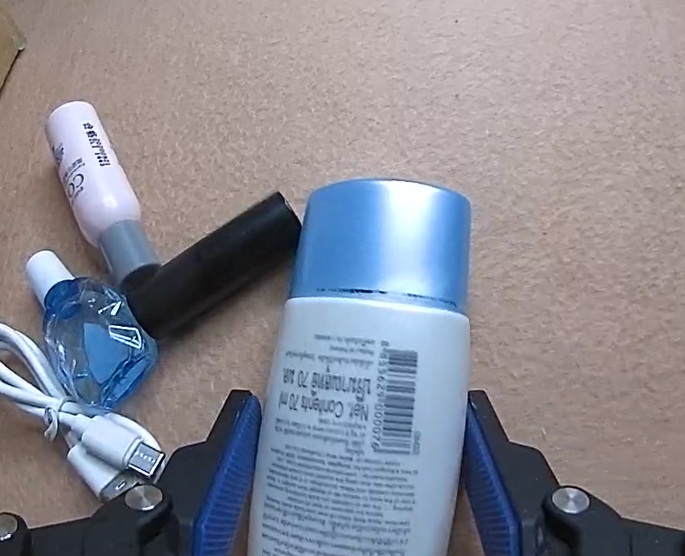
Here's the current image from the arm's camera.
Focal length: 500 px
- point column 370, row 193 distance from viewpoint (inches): 4.4
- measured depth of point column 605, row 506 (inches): 2.8
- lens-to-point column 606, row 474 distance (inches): 4.6
